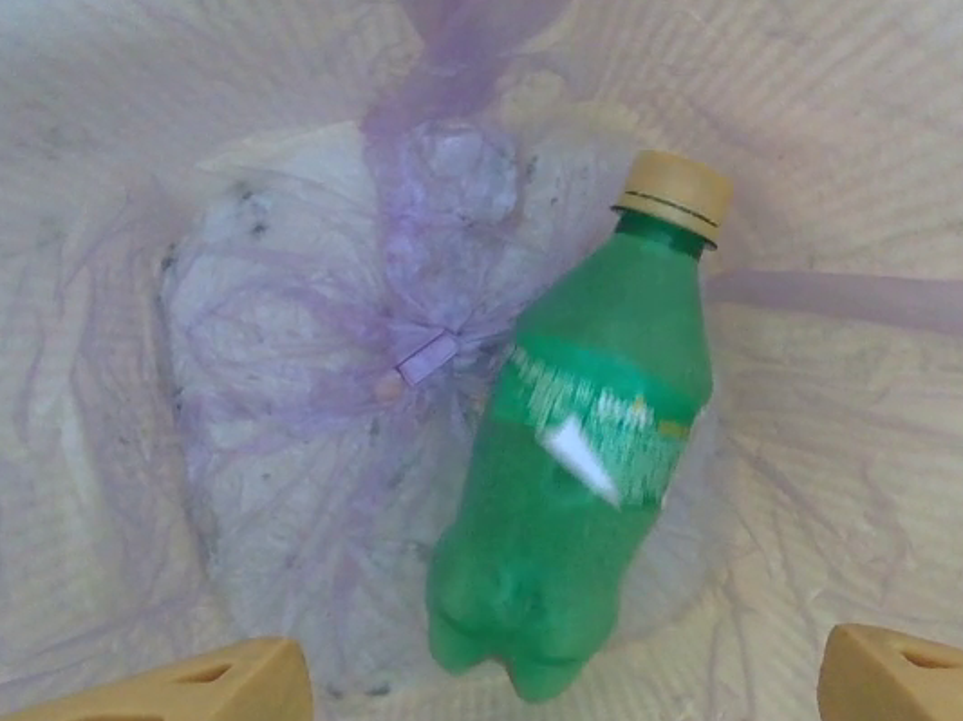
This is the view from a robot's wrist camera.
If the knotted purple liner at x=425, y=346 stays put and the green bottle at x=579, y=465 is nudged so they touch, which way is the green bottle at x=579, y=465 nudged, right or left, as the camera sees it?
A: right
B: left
B

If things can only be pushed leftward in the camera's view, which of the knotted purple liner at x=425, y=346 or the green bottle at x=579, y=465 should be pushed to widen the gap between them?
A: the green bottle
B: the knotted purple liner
B

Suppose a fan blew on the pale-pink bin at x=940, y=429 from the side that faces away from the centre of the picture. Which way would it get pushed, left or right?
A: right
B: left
B

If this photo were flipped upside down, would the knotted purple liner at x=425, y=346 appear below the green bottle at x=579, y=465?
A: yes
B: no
A

